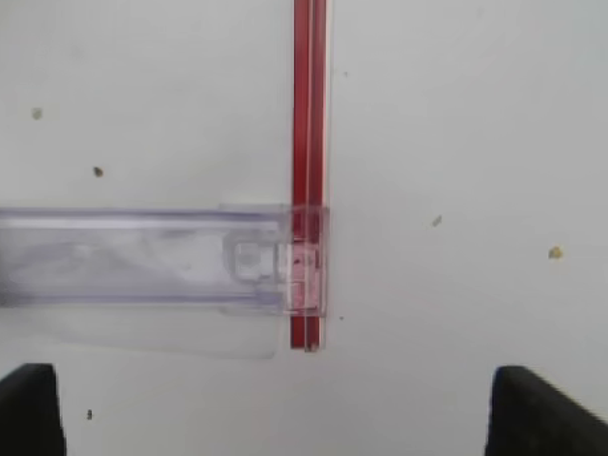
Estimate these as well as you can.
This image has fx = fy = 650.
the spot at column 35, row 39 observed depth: 20.3 cm.
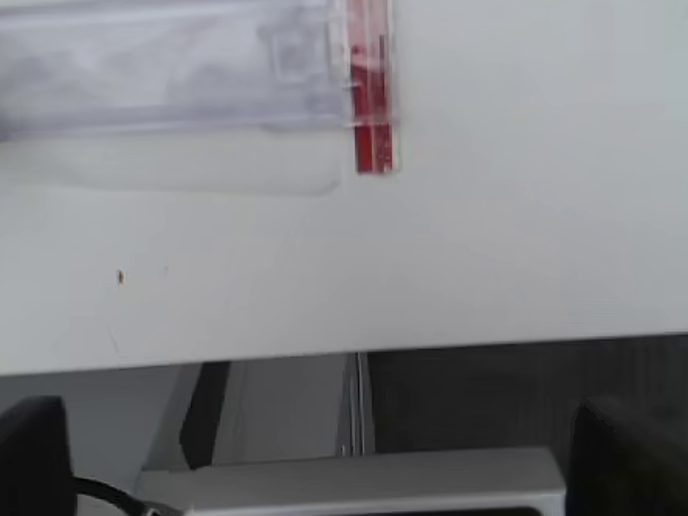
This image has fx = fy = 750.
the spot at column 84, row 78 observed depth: 20.1 cm.
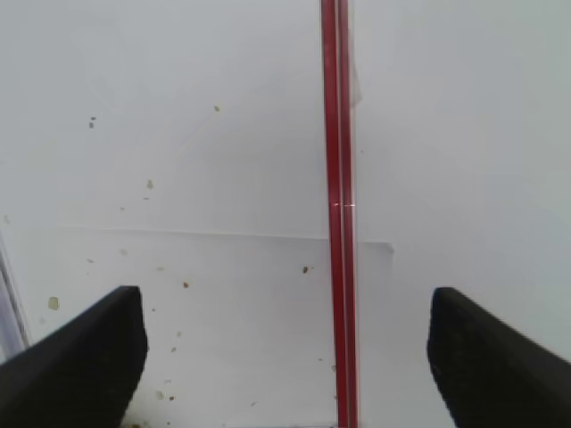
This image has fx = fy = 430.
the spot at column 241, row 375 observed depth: 22.6 cm.
